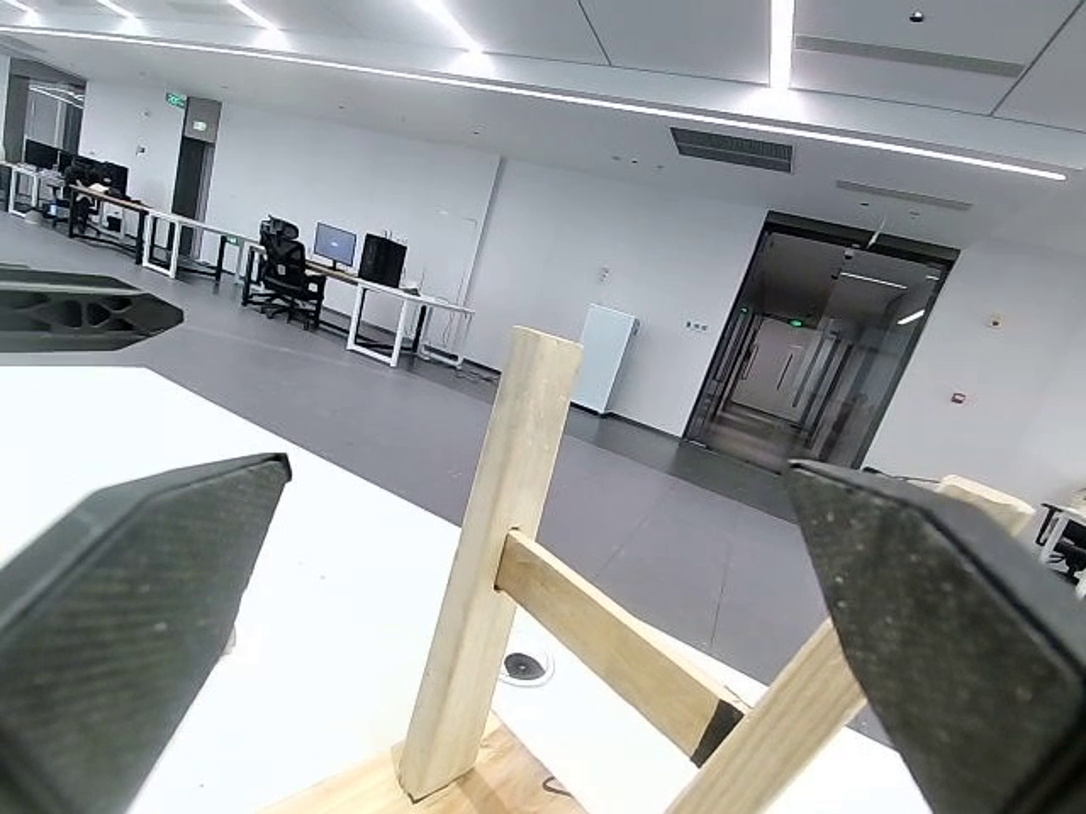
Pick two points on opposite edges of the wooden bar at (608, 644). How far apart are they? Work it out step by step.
Physical size ≈ 2.5 cm
Edges: (590, 667), (631, 618)
Size in the image = sqrt((631 - 590)^2 + (667 - 618)^2) = 64 px
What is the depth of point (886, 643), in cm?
6.6
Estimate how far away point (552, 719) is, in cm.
32.7
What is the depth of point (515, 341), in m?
0.225
